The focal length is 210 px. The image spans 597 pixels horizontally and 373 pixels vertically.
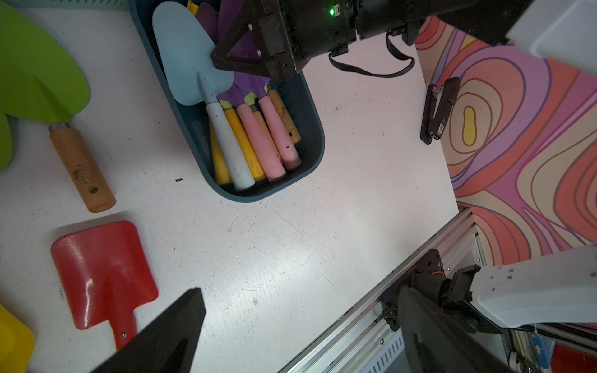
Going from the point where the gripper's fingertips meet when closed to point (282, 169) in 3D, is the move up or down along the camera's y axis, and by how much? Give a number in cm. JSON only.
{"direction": "up", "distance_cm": 6.7}

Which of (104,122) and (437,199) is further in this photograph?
(437,199)

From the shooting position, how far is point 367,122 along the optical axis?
42.5 centimetres

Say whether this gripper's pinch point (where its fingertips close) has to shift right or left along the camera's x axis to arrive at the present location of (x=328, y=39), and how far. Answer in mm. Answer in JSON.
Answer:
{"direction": "right", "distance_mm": 26}

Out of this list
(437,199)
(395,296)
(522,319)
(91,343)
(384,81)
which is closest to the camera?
(91,343)

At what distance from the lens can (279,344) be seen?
30.1cm

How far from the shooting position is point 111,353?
0.712 feet

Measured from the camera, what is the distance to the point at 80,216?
215 mm

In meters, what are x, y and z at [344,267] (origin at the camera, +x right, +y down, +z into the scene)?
(0.079, 0.139, 0.366)

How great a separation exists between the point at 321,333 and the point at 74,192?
363 millimetres

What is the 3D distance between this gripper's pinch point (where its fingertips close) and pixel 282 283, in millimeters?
235

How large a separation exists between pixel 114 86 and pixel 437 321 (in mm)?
338

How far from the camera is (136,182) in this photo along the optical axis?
23.8cm

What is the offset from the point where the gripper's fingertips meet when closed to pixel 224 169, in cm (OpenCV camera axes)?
(-9.2, -6.6, 16.0)

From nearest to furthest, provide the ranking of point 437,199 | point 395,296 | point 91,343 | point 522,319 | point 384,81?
point 91,343
point 522,319
point 395,296
point 384,81
point 437,199

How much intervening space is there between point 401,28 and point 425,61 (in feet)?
1.673

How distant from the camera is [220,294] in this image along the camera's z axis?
270 millimetres

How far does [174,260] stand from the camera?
249mm

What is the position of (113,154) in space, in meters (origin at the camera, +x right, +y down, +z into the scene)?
(-0.206, -0.030, 0.230)

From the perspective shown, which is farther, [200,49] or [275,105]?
[275,105]

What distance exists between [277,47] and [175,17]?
12.0 cm

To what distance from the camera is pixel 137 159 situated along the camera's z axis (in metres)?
0.240

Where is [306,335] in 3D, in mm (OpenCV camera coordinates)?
(11, 219, 321)

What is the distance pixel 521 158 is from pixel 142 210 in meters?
0.728

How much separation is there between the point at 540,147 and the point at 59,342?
0.814 m

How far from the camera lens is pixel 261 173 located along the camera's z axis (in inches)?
10.68
